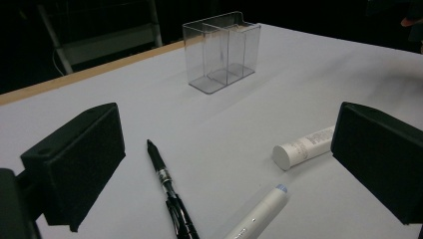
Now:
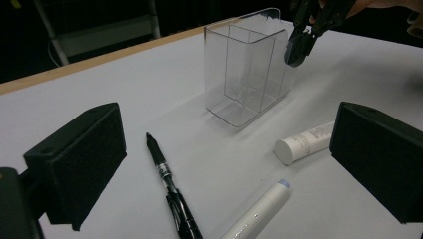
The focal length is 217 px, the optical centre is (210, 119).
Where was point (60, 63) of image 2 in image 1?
[64, 72]
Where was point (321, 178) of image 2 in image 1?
[318, 183]
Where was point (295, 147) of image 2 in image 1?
[292, 153]
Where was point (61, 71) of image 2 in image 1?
[66, 79]
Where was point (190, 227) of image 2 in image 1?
[189, 231]
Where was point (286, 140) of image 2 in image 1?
[284, 146]
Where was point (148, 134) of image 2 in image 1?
[149, 141]
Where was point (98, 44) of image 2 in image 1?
[101, 52]
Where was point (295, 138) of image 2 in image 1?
[292, 144]
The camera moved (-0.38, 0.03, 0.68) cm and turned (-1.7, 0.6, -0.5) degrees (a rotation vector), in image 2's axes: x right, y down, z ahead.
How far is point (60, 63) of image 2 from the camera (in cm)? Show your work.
Match in image 1: (64, 72)
Lens distortion: small
Without the rotation = (64, 72) rotated by (1.7, -0.6, 0.5) degrees = (60, 64)
Disparity in y = 64 - 63 = 1 px, too small to triangulate
Depth ≈ 154.0 cm
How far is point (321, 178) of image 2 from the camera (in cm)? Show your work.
Match in image 1: (318, 183)
Lens distortion: small
Without the rotation = (318, 183) rotated by (1.7, -0.6, 0.5) degrees = (314, 177)
Disparity in x = 314 - 321 = -7 px, too small to triangulate
Depth ≈ 21.0 cm
